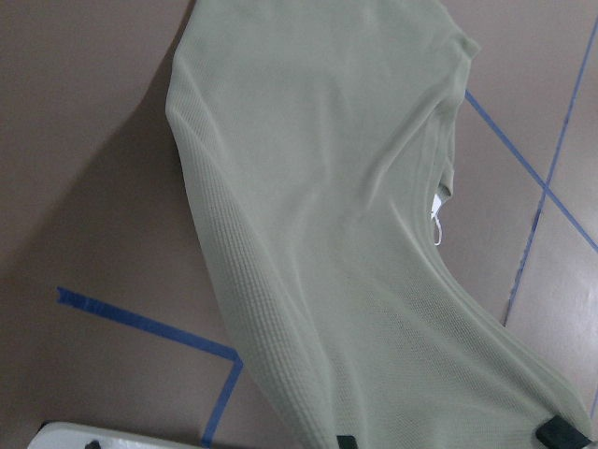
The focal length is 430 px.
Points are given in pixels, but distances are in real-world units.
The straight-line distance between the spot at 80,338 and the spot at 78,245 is 2.6 inches.
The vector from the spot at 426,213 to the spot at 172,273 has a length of 11.2 inches.
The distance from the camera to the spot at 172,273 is 13.5 inches.
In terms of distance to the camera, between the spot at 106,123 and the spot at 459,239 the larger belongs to the spot at 459,239.
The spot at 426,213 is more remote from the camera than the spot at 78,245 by 7.1 inches.
